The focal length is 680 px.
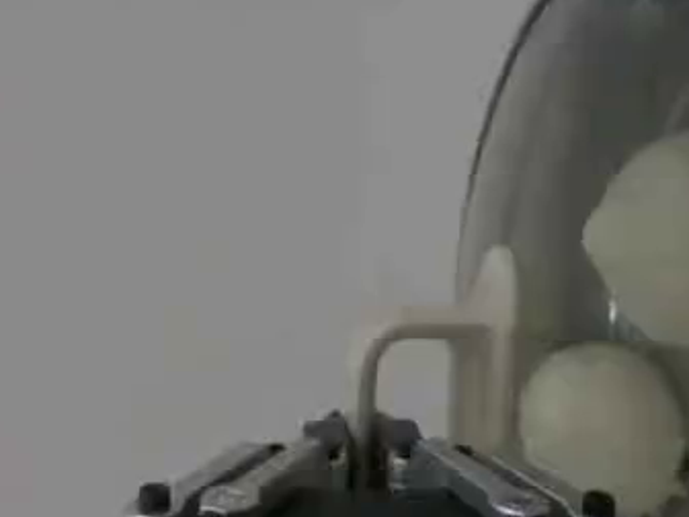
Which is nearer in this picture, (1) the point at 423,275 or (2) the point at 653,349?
(2) the point at 653,349

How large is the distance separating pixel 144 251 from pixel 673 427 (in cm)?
37.7

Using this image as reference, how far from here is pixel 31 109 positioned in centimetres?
49.0

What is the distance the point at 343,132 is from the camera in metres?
0.518

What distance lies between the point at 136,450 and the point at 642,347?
15.27 inches

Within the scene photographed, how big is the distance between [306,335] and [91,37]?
275 mm

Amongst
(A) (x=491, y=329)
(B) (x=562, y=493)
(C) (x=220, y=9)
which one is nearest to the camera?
(B) (x=562, y=493)

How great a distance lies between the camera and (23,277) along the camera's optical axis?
0.502 m

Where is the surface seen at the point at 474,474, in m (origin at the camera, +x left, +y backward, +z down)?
(-0.028, -0.146, 0.046)

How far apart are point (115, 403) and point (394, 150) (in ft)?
0.957

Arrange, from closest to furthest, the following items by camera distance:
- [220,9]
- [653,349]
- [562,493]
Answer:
[562,493] → [653,349] → [220,9]

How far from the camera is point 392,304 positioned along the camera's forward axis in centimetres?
53.7

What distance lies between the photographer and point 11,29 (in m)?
0.483

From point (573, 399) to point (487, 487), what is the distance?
16.2 cm

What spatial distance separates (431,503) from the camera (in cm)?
14.1

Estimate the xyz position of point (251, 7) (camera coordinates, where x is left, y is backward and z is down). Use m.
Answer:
(0.070, -0.501, -0.187)

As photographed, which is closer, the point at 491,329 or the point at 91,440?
the point at 491,329

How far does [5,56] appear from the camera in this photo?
48.5 centimetres

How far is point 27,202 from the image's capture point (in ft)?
1.630

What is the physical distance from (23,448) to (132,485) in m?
0.088

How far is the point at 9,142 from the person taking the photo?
0.491 m

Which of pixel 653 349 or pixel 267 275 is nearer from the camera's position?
pixel 653 349

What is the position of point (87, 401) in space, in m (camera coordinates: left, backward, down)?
(0.200, -0.517, 0.110)
